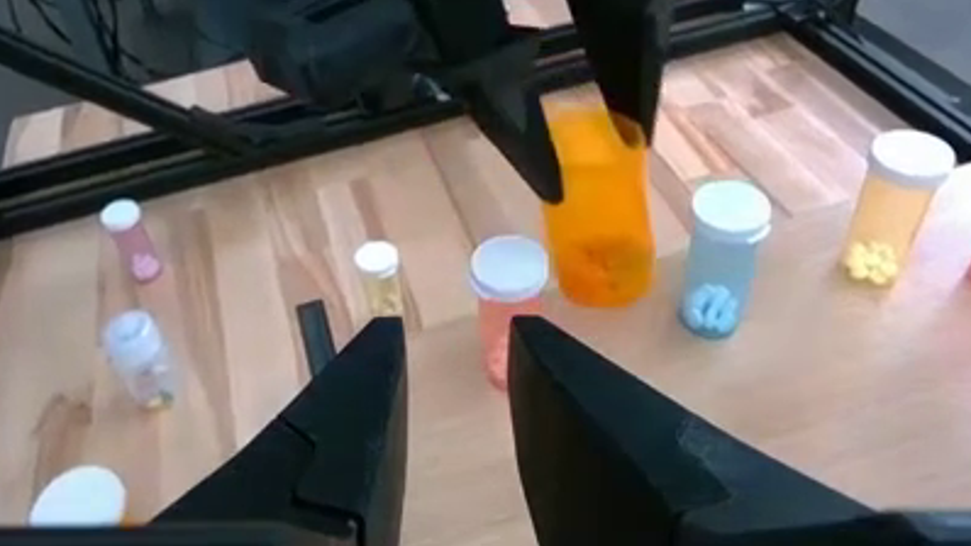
1. Which of the two, the orange bottle located at (594, 225) or the white cap located at (508, 269), is longer in real life?
the orange bottle
2. With the gripper camera fixed, should the yellow medicine bottle located at (908, 154) be shifted right or left to centre it horizontally?
left
3. Pick the white cap located at (508, 269) as your reference: is the blue bottle located at (730, 205) to the left or to the right in the frame?
right
